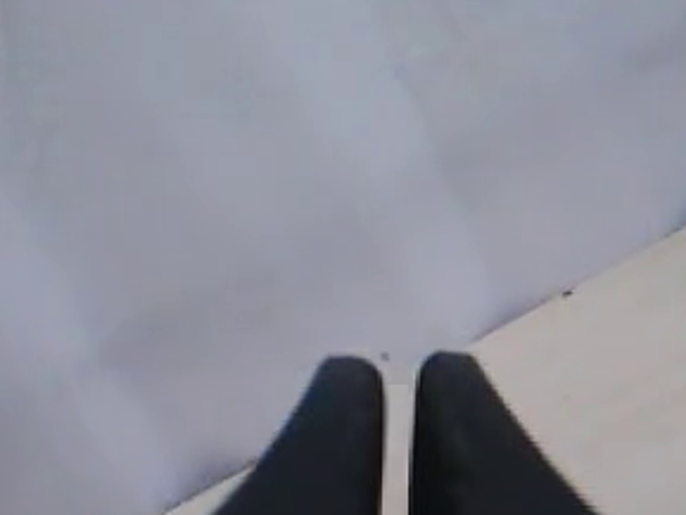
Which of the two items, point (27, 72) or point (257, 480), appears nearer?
point (257, 480)

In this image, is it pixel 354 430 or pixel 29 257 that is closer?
pixel 354 430

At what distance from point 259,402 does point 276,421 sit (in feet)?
0.06

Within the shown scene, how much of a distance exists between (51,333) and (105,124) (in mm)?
138

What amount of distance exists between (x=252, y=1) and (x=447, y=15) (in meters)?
0.12

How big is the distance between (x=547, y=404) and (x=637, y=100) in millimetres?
215

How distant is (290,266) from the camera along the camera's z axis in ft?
2.44

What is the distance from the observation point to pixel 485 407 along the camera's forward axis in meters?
0.10

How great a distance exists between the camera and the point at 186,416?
2.524 feet

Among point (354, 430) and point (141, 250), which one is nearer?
point (354, 430)

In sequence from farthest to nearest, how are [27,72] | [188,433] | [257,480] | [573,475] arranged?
[188,433] > [27,72] > [573,475] > [257,480]

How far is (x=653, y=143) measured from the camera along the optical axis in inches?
29.56

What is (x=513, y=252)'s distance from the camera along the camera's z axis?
0.76 meters

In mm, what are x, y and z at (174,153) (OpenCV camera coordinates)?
(-103, -64, 711)

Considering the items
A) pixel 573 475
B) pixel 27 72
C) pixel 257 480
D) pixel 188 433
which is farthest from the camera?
pixel 188 433

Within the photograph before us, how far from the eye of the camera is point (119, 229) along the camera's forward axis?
0.72m

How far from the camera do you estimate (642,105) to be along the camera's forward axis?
2.432 ft

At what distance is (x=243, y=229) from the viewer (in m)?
0.73

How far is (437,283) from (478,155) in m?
0.09

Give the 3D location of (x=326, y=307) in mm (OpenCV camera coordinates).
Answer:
(-11, 32, 757)

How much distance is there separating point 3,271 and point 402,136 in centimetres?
25.7

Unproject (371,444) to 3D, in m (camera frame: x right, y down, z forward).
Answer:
(0.002, 0.015, 0.097)

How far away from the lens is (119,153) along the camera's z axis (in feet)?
2.32
